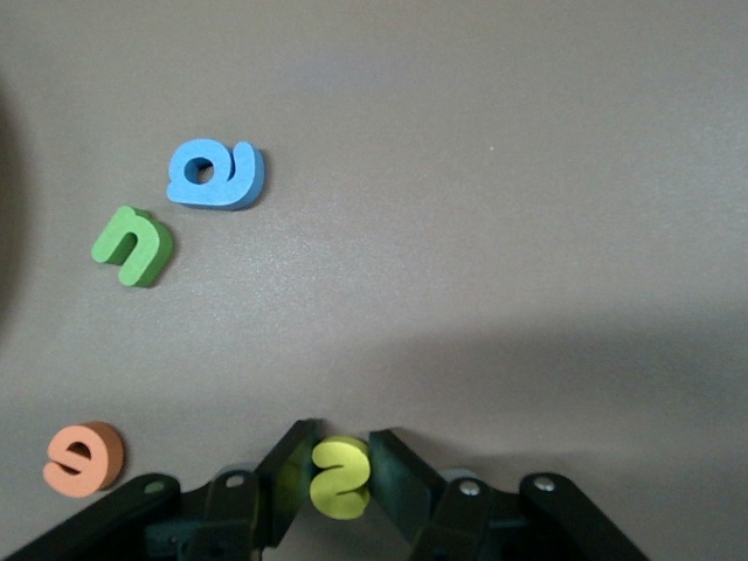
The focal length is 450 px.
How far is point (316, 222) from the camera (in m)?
0.161
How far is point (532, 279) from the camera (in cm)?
14.8
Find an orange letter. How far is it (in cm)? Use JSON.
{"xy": [83, 456], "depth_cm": 16.3}
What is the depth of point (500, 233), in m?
0.151
